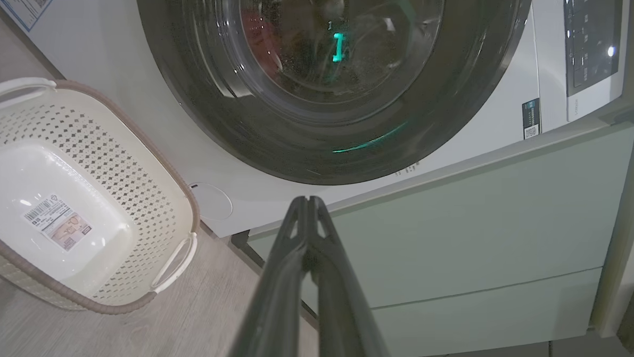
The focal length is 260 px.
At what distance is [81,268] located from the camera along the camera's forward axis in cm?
39.9

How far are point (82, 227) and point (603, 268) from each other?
1.13 m

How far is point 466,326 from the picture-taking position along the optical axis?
32.03 inches

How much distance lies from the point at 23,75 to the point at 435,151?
693 millimetres

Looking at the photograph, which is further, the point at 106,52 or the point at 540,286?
the point at 540,286

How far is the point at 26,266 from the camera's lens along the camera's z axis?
10.37 inches

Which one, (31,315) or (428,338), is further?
(428,338)

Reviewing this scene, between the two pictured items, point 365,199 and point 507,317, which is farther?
point 507,317

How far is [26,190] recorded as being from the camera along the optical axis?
1.207ft

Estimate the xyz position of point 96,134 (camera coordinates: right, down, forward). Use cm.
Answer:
(-35.5, -7.2, 40.9)

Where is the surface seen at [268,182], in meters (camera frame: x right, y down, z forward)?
(-0.097, 0.007, 0.520)

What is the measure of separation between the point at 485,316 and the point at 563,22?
773mm

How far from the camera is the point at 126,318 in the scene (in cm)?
44.2

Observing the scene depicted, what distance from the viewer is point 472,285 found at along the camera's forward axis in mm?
675

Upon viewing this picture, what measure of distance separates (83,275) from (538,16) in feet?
2.43

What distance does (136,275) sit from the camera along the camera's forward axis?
0.41 meters

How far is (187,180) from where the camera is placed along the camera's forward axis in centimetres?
54.7

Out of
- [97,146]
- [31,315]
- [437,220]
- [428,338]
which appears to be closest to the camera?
[31,315]

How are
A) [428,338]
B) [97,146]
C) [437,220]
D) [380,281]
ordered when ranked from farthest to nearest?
[428,338] → [380,281] → [437,220] → [97,146]

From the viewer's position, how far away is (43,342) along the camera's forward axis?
33.7cm

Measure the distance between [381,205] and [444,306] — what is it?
45.4 cm

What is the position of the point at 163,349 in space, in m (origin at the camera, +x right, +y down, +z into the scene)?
(-0.284, 0.317, 0.479)

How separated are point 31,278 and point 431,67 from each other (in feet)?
1.84
